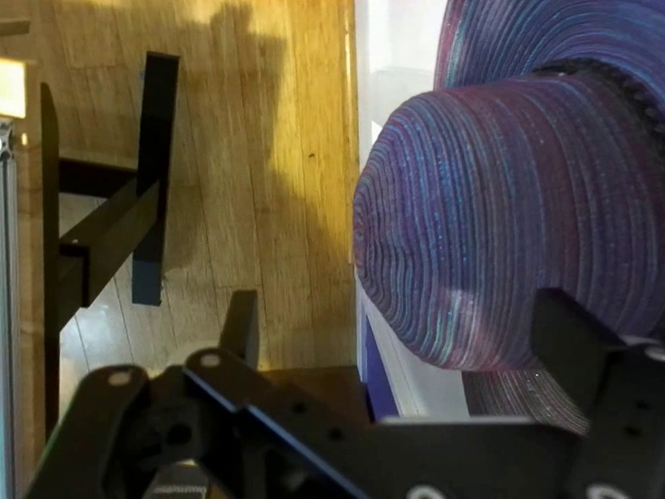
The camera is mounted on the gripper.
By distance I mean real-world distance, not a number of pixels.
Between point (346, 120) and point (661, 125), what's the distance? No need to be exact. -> Roughly 1.18 metres.
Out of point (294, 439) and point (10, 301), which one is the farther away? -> Point (10, 301).
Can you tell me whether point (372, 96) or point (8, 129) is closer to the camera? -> Point (8, 129).
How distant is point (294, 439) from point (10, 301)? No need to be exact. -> Roughly 0.52 metres.
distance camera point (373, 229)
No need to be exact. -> Roughly 0.27 metres.
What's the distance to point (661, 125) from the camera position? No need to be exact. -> Roughly 0.23 metres.
